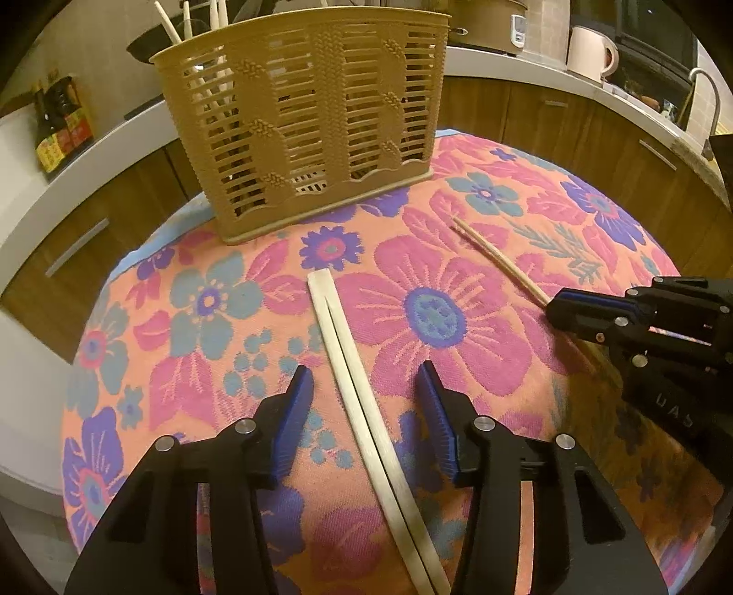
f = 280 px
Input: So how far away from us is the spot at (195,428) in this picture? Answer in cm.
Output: 11.2 centimetres
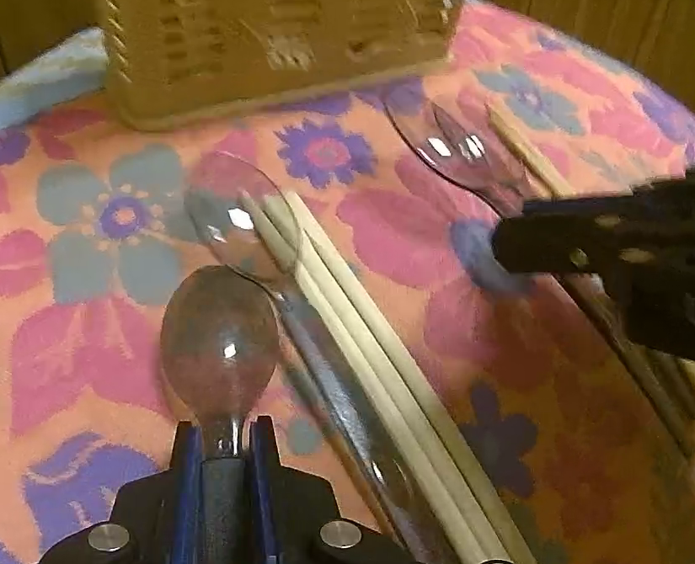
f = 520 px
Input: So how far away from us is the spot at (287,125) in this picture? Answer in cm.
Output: 21.8 centimetres
